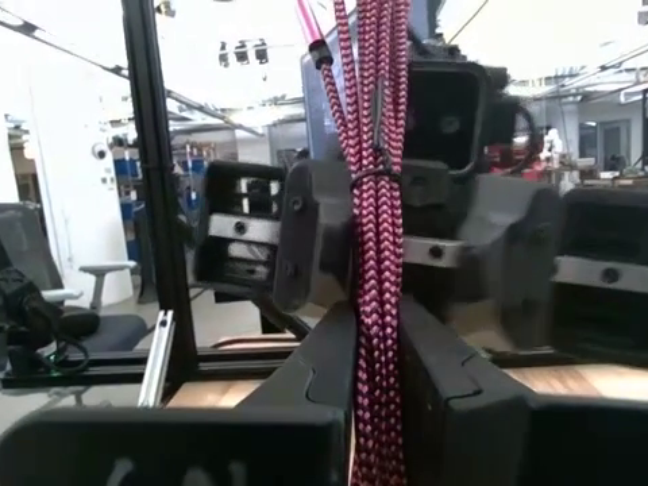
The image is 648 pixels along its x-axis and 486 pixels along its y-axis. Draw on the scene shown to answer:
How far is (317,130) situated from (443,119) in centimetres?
120.0

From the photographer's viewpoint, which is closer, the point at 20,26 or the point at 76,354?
the point at 76,354

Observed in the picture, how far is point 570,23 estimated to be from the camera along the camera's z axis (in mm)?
4452

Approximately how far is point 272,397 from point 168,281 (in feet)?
1.88

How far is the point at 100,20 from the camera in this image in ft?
12.00

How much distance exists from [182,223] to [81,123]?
361.5 centimetres

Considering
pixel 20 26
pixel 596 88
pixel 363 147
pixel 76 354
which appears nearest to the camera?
pixel 363 147

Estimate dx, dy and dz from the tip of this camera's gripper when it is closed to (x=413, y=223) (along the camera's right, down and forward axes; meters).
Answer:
(0.025, -0.026, 0.058)

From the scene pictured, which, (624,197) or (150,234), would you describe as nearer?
(624,197)

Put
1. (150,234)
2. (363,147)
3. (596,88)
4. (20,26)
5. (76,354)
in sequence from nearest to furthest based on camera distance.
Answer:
1. (363,147)
2. (150,234)
3. (76,354)
4. (20,26)
5. (596,88)

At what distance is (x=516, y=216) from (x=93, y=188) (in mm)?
4066

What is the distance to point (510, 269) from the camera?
14.9cm

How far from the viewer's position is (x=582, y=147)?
181.26 inches

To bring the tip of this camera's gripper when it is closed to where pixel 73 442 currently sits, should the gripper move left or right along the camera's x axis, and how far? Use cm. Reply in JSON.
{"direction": "left", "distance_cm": 2.9}

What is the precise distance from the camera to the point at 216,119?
4826 millimetres

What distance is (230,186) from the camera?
196 mm

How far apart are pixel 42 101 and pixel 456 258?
413.9 cm

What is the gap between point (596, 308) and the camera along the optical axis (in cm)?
15.6

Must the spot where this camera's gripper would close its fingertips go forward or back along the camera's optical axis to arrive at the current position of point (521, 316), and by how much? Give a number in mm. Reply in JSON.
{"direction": "forward", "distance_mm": 39}

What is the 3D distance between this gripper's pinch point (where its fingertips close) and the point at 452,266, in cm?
6.0

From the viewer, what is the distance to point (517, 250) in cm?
14.8

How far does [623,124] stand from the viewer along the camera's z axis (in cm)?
447.8

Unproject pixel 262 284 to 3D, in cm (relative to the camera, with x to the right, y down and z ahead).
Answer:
(-2.6, 1.7, 18.3)

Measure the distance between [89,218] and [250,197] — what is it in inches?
155.81

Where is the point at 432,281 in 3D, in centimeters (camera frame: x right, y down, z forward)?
(3.9, 1.4, 15.8)

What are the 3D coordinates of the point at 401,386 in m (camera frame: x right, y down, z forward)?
(0.015, 0.028, 0.086)
